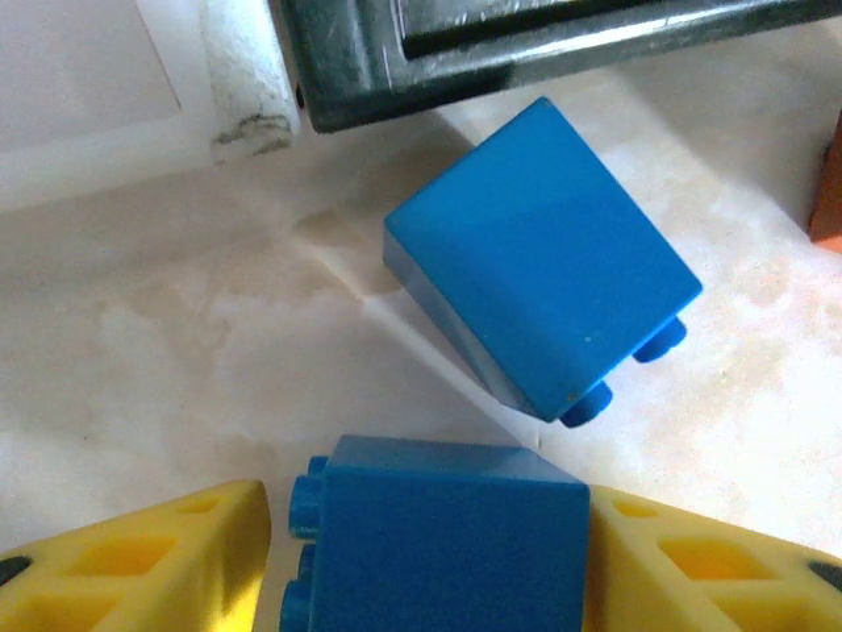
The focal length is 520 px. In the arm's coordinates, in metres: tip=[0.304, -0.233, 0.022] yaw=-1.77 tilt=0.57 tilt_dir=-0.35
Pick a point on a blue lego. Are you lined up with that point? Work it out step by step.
Blue lego: pixel (454, 560)
Going straight down, the gripper lands at: (416, 509)
Offset right in the image ≈ 0.003 m
Offset up in the image ≈ 0.000 m
Image right, in the arm's axes = (cos(yaw), sin(yaw)) = (cos(-1.77), sin(-1.77)) = (-0.198, -0.980)
Image up, in the arm's axes = (-sin(yaw), cos(yaw)) = (0.980, -0.198)
Move = offset right × image right + offset up × image up = 0.003 × (-0.198, -0.980) + 0.000 × (0.980, -0.198) = (-0.001, -0.003) m
Goal = tip + move = (0.304, -0.233) + (-0.001, -0.003) = (0.303, -0.236) m
Distance to move = √((-0.001)² + (-0.003)²) = 0.003 m
Lined up (within 0.02 m)? 0.003 < 0.02, so yes
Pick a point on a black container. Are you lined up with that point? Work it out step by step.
Black container: pixel (526, 40)
Going straight down, the gripper lands at: (416, 509)
Offset right in the image ≈ 0.014 m
Offset up in the image ≈ 0.074 m
Image right, in the arm's axes = (cos(yaw), sin(yaw)) = (cos(-1.77), sin(-1.77)) = (-0.198, -0.980)
Image up, in the arm's axes = (-sin(yaw), cos(yaw)) = (0.980, -0.198)
Move = offset right × image right + offset up × image up = 0.014 × (-0.198, -0.980) + 0.074 × (0.980, -0.198) = (0.070, -0.028) m
Goal = tip + move = (0.304, -0.233) + (0.070, -0.028) = (0.374, -0.261) m
Distance to move = √(0.070² + (-0.028)²) = 0.075 m
Lined up (within 0.02 m)? 0.075 ≥ 0.02, so no
